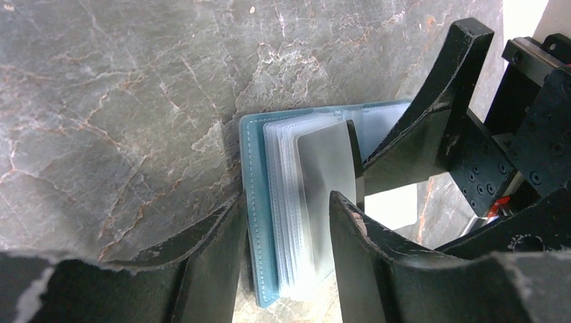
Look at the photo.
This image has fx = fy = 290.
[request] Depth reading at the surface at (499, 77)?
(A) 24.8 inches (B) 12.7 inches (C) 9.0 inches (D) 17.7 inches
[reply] (D) 17.7 inches
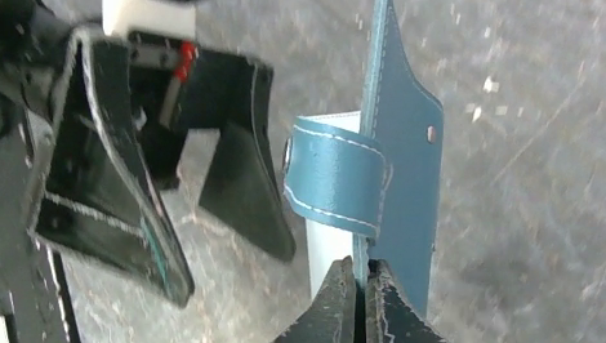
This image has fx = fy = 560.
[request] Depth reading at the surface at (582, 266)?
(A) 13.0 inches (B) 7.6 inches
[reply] (A) 13.0 inches
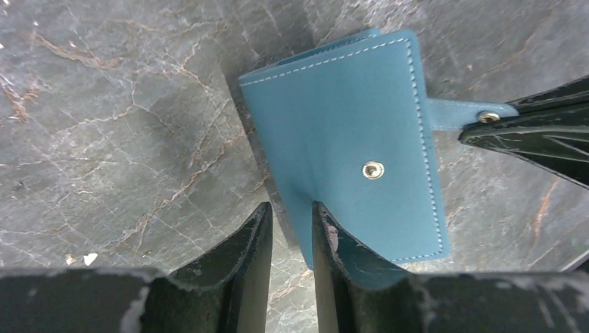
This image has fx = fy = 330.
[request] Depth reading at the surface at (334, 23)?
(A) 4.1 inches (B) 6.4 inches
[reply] (B) 6.4 inches
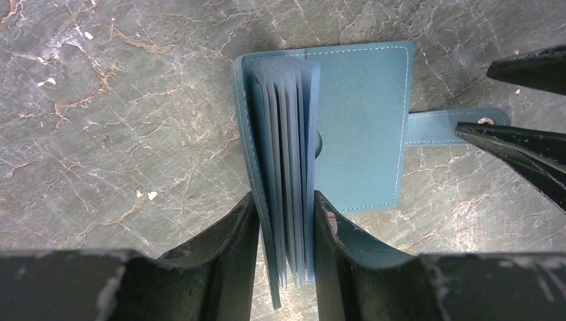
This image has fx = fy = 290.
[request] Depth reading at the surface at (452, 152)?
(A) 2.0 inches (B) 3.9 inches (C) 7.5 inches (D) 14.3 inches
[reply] (C) 7.5 inches
